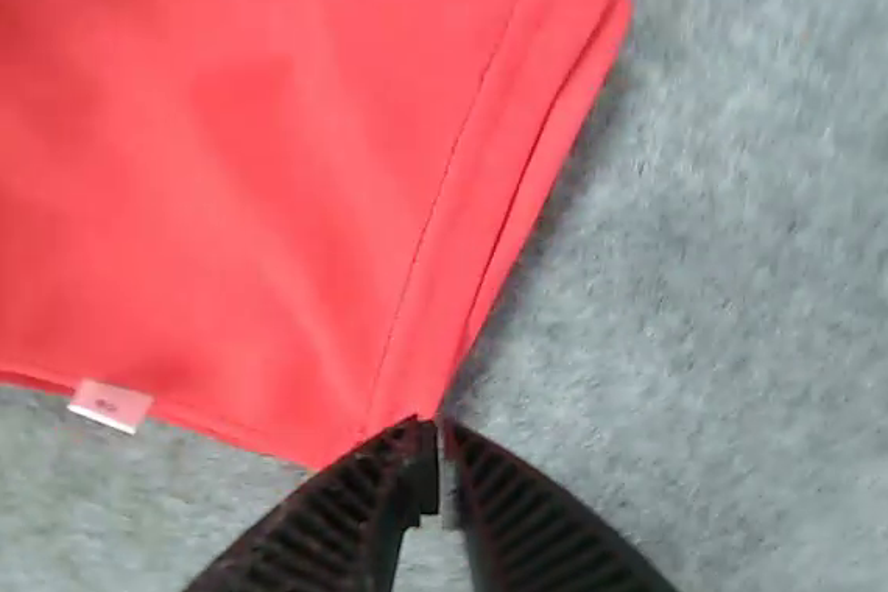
The true width of the small white tag is 1.1cm.
The small white tag has a depth from the camera of 19.7cm.
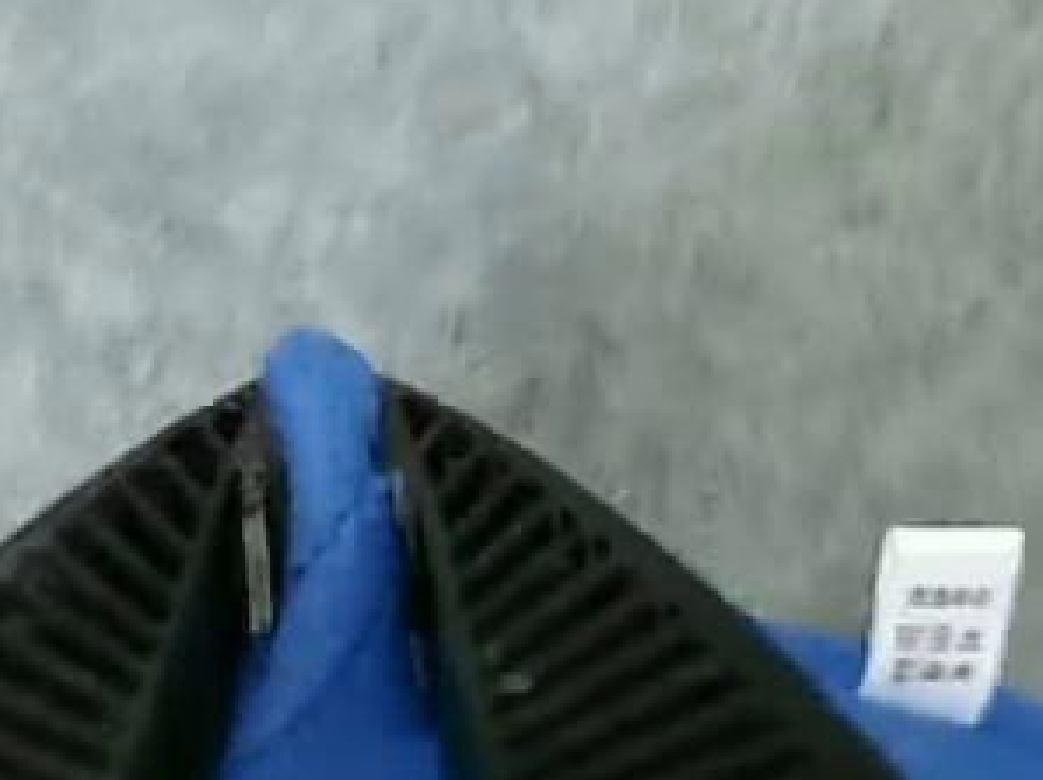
The blue shirt has a depth from the camera of 12.4cm.
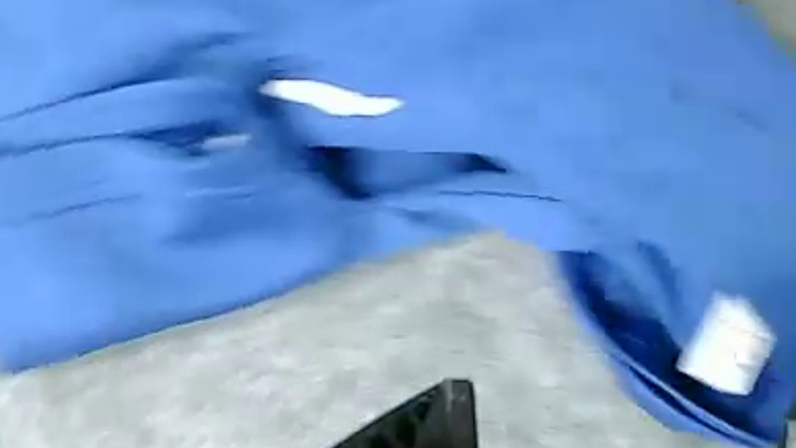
The white tag has a depth from the camera of 26.4cm.
